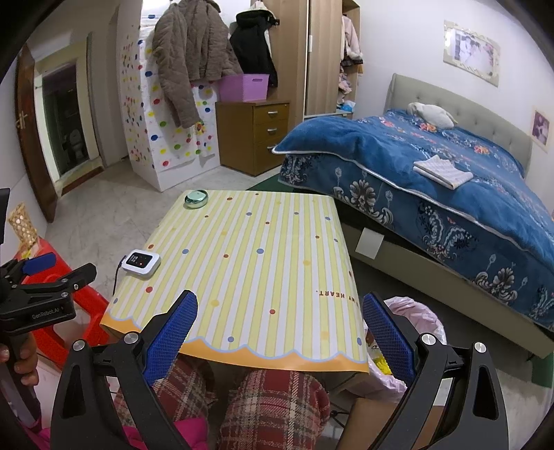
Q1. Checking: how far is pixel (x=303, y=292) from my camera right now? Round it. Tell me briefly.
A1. 0.37 m or so.

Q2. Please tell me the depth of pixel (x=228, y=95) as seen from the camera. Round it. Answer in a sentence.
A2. I'd estimate 1.37 m.

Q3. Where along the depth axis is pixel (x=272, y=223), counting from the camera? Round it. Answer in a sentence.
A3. Its depth is about 0.51 m.

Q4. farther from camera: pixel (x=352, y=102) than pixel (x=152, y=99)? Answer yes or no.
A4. yes

